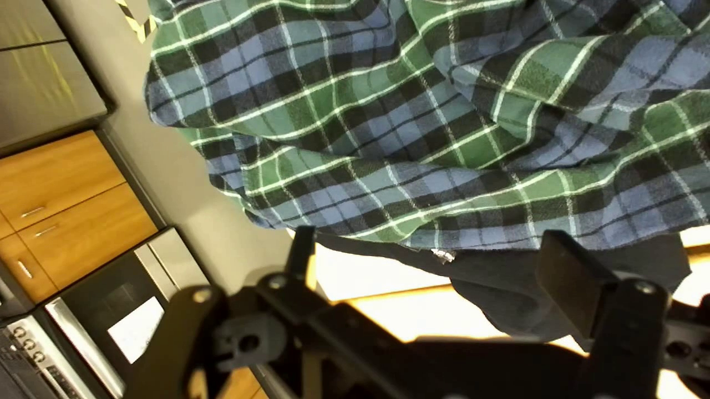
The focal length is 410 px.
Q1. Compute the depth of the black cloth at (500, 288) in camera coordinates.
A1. ~38.5 cm

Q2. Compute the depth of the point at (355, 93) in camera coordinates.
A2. ~37.7 cm

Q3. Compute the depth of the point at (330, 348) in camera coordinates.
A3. ~8.6 cm

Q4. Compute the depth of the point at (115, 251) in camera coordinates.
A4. ~232.2 cm

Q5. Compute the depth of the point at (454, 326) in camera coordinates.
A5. ~50.2 cm

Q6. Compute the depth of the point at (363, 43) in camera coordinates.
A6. ~35.3 cm

